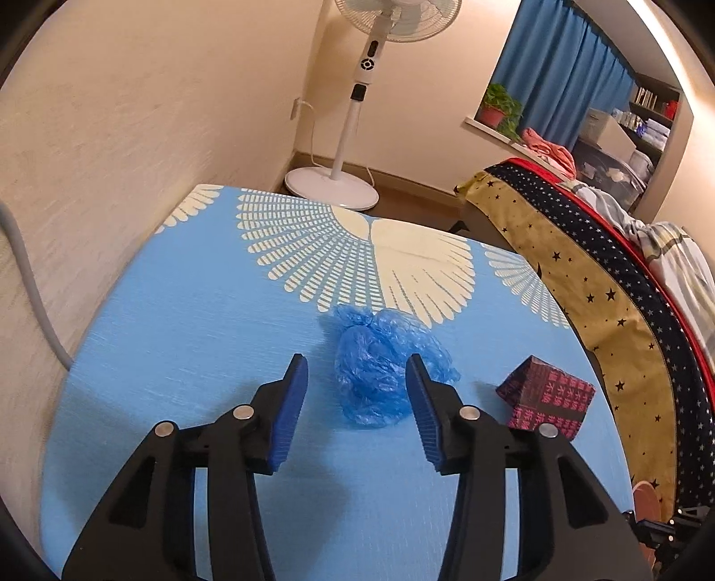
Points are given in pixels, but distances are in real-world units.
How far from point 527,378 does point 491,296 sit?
0.130 meters

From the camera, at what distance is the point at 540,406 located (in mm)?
151

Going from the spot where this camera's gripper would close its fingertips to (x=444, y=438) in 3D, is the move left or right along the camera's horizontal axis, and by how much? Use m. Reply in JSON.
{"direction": "right", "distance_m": 0.026}

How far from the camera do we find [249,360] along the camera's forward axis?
14.8 cm

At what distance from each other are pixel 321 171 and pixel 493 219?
28.40 inches

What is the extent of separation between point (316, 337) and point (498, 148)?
1469mm

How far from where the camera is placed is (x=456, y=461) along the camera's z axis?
63 millimetres

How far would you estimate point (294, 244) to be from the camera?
23.4 centimetres

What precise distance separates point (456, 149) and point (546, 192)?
0.740m

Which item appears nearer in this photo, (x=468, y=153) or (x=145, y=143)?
(x=145, y=143)

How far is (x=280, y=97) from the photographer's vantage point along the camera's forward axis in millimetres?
546

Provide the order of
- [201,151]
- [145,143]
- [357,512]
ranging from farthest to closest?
[201,151] → [145,143] → [357,512]

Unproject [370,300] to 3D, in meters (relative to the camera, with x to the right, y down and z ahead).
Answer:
(0.010, 0.007, 0.217)

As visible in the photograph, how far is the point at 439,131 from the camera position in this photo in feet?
3.645

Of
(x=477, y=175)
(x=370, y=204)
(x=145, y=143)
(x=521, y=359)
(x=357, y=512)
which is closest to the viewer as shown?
(x=357, y=512)

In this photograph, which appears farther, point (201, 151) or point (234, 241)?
point (201, 151)

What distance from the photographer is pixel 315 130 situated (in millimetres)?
1081

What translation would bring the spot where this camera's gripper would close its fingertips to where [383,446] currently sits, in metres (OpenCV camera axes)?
(0.014, 0.052, 0.006)

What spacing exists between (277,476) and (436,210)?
4.384 ft

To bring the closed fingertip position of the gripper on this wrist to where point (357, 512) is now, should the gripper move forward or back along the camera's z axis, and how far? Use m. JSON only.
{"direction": "back", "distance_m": 0.025}

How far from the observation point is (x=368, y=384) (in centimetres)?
14.4

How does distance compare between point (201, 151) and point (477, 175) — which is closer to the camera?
point (201, 151)

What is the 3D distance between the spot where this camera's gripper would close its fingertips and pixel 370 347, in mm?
26

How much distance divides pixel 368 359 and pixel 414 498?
0.281ft

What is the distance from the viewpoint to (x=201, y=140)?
0.769 ft

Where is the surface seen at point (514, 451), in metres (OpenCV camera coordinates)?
(0.046, 0.047, 0.061)

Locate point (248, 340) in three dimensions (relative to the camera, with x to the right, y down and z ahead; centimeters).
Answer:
(-6.7, 2.9, 15.7)
